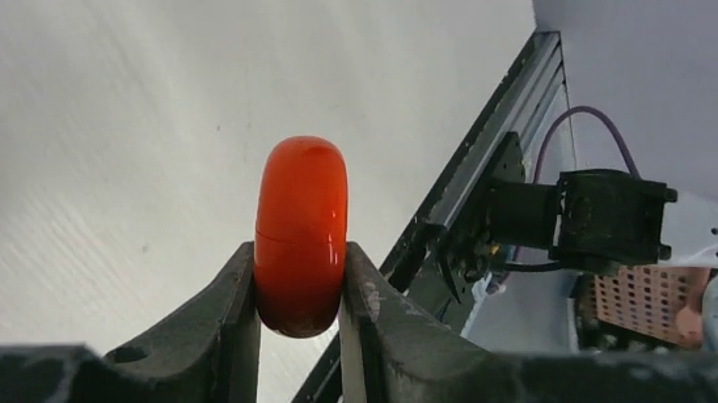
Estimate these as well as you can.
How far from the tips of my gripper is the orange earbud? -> 4.3 cm
